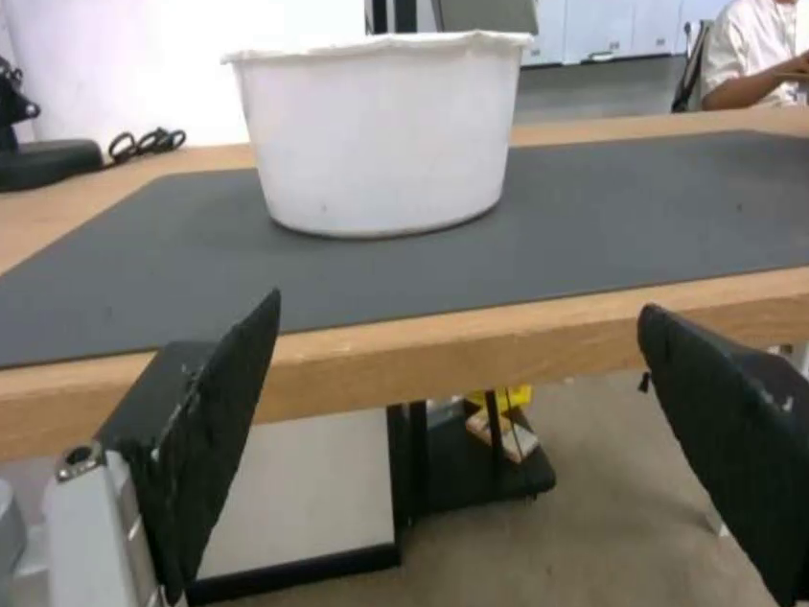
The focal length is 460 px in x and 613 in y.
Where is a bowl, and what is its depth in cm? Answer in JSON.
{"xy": [383, 131], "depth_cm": 29.2}
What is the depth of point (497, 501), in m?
1.25
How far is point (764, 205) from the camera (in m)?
0.36
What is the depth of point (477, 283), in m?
0.27
